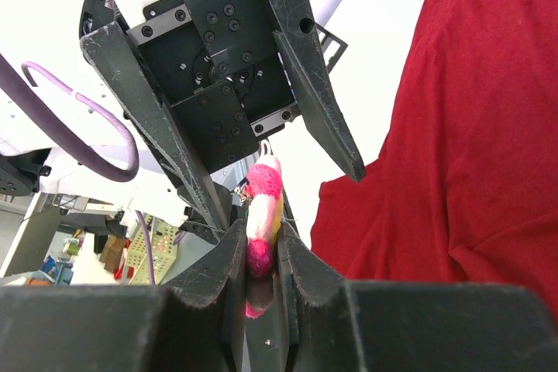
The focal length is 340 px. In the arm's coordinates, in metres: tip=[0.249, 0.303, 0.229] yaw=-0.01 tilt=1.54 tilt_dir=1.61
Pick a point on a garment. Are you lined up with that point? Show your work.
Garment: pixel (473, 203)
Going straight down, the gripper lands at: (503, 309)
Offset right in the image ≈ 0.011 m (measured parallel to the ground, though from here the point appears left of the landing spot)
Offset up in the image ≈ 0.088 m
Image right, in the arm's axes = (cos(yaw), sin(yaw)) = (cos(-0.01), sin(-0.01)) = (1.000, -0.010)
Image up, in the arm's axes = (-sin(yaw), cos(yaw)) = (0.010, 1.000)
Move = offset right × image right + offset up × image up = 0.011 × (1.000, -0.010) + 0.088 × (0.010, 1.000) = (0.012, 0.088) m
New position = tip + move = (0.249, 0.303) + (0.012, 0.088) = (0.261, 0.391) m
Distance to move = √(0.012² + 0.088²) = 0.089 m
Lined up (within 0.02 m)? 0.089 ≥ 0.02, so no
